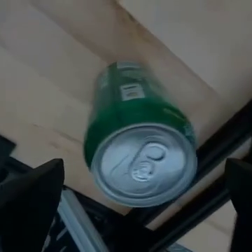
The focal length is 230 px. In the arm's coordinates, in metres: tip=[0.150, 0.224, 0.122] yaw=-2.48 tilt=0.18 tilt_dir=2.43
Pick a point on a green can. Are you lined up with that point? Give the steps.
Green can: at (140, 154)
Where the gripper would land: (140, 159)
Error right in the image ≈ 0.000 m
Error up in the image ≈ 0.003 m
Image right, in the arm's axes = (cos(yaw), sin(yaw)) = (cos(-2.48), sin(-2.48)) = (-0.789, -0.614)
Image up, in the arm's axes = (-sin(yaw), cos(yaw)) = (0.614, -0.789)
Move = error right · image right + error up · image up = 0.000 · (-0.789, -0.614) + 0.003 · (0.614, -0.789) = (0.002, -0.002) m
New position = tip + move = (0.150, 0.224) + (0.002, -0.002) = (0.152, 0.222) m
Distance to move = √(0.002² + (-0.002)²) = 0.003 m
Lined up (within 0.02 m)? 0.003 < 0.02, so yes
